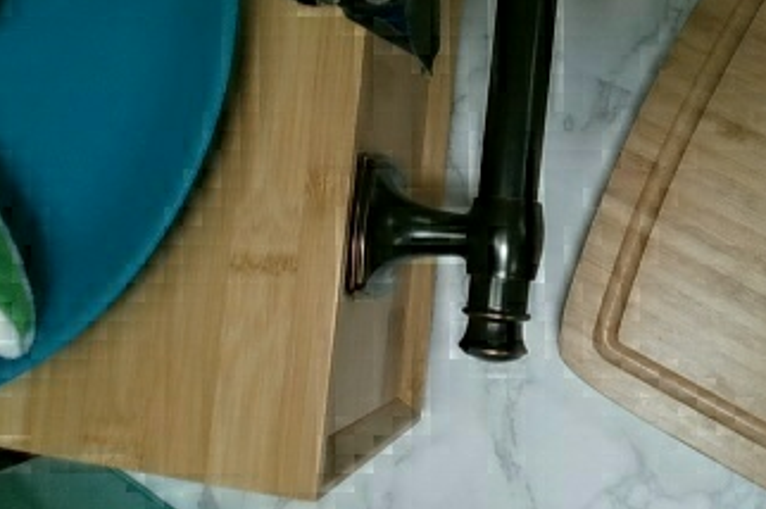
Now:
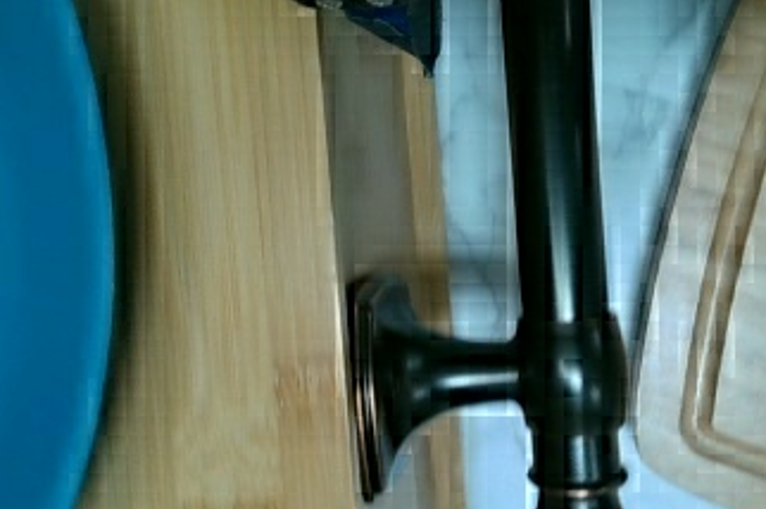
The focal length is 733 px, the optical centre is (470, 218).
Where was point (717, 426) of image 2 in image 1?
[620, 338]
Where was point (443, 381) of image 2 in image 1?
[415, 234]
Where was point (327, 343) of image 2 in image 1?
[341, 161]
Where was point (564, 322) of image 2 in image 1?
[502, 198]
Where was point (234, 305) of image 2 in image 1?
[289, 130]
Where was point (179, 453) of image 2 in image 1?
[237, 219]
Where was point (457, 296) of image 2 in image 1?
hidden
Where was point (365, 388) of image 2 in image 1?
[361, 209]
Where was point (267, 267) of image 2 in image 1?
[313, 109]
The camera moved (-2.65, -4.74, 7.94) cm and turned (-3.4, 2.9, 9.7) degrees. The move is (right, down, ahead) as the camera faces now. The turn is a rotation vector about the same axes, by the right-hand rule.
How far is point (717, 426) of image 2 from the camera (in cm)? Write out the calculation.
Match in image 1: (620, 338)
Lens distortion: small
Corrected for the turn = (620, 338) rotated by (3.4, -2.9, -9.7) degrees = (595, 270)
Shift in y = 270 − 426 = -156 px
Pixels from centre = 270 − 218 = 52 px
Depth = (focal length × move down − pixels from centre × move ahead) / shift = (733 × (-4.74) − 52 × 7.94) / (-156) = (-3474.42 − 412.88) / (-156) = -3887.3 / (-156) = 24.9 cm
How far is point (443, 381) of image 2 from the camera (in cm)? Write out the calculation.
Match in image 1: (415, 234)
Lens distortion: small
Corrected for the turn = (415, 234) rotated by (3.4, -2.9, -9.7) degrees = (378, 203)
Shift in y = 203 − 381 = -178 px
Pixels from centre = 203 − 218 = -15 px
Depth = (focal length × move down − pixels from centre × move ahead) / shift = (733 × (-4.74) − (-15) × 7.94) / (-178) = (-3474.42 − (-119.1)) / (-178) = -3355.32 / (-178) = 18.9 cm
